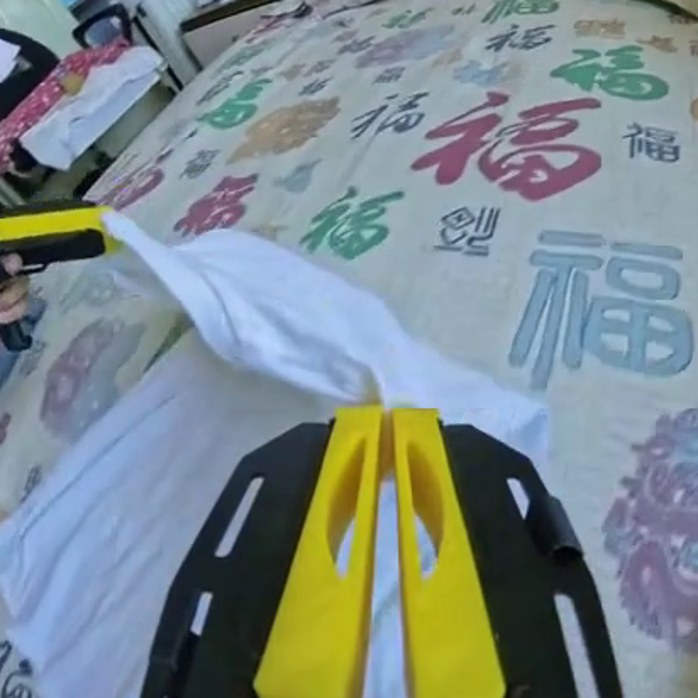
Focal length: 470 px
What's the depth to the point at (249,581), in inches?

2.8

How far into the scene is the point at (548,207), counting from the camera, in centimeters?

39.5

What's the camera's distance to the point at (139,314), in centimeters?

53.6

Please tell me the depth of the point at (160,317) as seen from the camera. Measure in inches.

20.3

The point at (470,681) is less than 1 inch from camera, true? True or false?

false

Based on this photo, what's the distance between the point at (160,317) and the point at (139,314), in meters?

0.042

